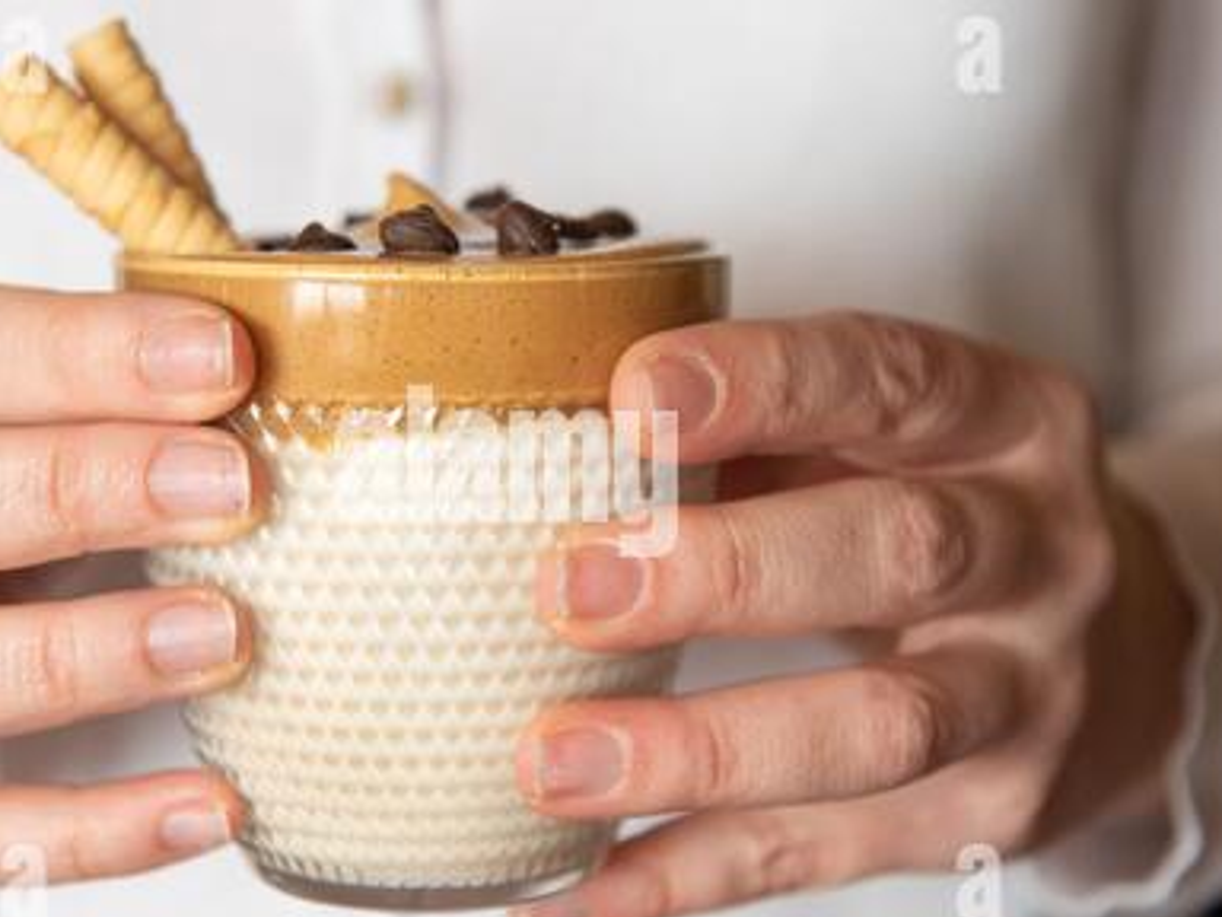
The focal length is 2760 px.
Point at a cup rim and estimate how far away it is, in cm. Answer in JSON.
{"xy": [431, 265], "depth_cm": 36.2}
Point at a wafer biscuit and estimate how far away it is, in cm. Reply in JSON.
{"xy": [138, 100], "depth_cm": 40.2}
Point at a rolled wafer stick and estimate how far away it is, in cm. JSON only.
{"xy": [100, 163], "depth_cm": 38.9}
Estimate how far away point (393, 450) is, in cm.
36.8
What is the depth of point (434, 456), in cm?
36.7
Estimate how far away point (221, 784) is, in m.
0.40
